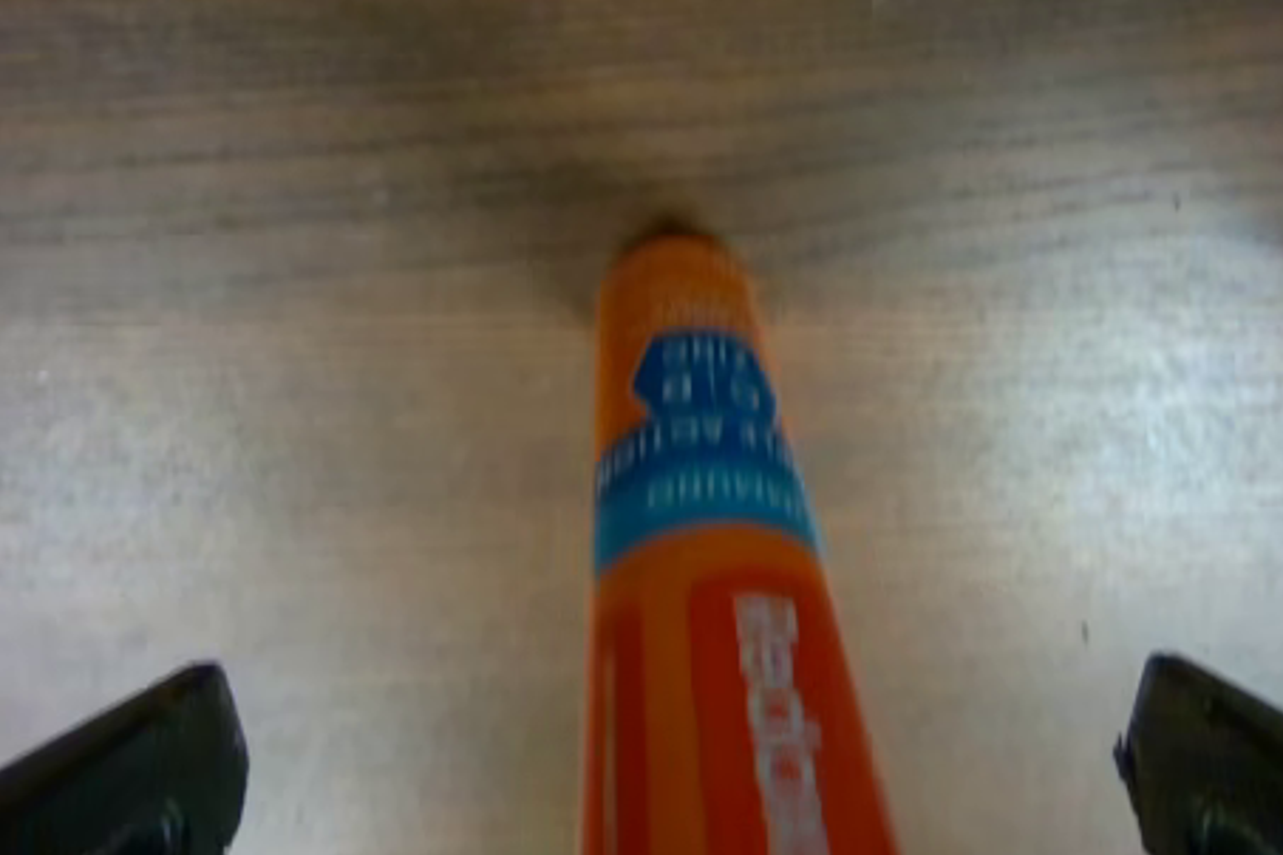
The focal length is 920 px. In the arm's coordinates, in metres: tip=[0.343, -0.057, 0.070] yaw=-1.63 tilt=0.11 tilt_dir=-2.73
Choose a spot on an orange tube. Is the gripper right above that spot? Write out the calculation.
Orange tube: at (732, 788)
Going straight down, the gripper lands at: (666, 335)
Gap right in the picture ~ 0.002 m
Gap up in the picture ~ 0.016 m (measured in the arm's xy plane; from this camera angle, the point appears below the landing spot)
Picture right, in the arm's axes = (cos(yaw), sin(yaw)) = (cos(-1.63), sin(-1.63)) = (-0.059, -0.998)
Picture up, in the arm's axes = (-sin(yaw), cos(yaw)) = (0.998, -0.059)
Move = gap right * picture right + gap up * picture up = 0.002 * (-0.059, -0.998) + 0.016 * (0.998, -0.059) = (0.016, -0.003) m
Goal = tip + move = (0.343, -0.057) + (0.016, -0.003) = (0.359, -0.060) m
Distance to move = sqrt(0.016**2 + (-0.003)**2) = 0.016 m
Lined up (within 0.02 m)? 0.016 < 0.02, so yes
